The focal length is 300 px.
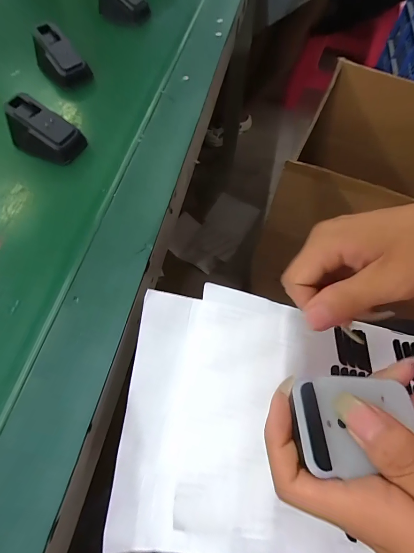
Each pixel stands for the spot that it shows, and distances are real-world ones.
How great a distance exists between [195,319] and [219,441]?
8.9 centimetres

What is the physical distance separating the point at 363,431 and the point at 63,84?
0.445 meters

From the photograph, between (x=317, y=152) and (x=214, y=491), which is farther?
(x=317, y=152)

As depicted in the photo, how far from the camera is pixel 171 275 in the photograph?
102.9cm

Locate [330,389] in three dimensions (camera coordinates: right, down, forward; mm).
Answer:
(64, 59, 157)

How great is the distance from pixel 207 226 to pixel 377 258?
97.0 centimetres

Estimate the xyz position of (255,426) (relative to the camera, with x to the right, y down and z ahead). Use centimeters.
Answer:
(3.5, 10.8, 21.7)

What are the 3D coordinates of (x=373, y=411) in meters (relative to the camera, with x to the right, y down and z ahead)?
(0.080, 0.065, 0.144)

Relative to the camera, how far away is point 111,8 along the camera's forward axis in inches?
16.90

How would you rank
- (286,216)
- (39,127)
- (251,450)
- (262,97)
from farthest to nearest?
1. (262,97)
2. (286,216)
3. (39,127)
4. (251,450)

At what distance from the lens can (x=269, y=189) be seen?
1.214 metres

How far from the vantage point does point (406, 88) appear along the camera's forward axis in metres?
0.638

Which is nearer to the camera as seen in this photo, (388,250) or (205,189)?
(388,250)

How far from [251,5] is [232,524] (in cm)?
89.0

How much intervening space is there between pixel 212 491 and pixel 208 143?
1307 mm

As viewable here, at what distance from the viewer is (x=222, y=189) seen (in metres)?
1.183

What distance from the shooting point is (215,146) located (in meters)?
1.309

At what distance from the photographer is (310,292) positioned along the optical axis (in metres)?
0.202

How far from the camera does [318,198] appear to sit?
0.569 metres

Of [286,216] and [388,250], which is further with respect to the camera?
[286,216]

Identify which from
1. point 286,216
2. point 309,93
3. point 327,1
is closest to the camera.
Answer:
point 286,216

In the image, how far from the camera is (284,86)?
4.503ft

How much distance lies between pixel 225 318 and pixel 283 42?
131.1 cm
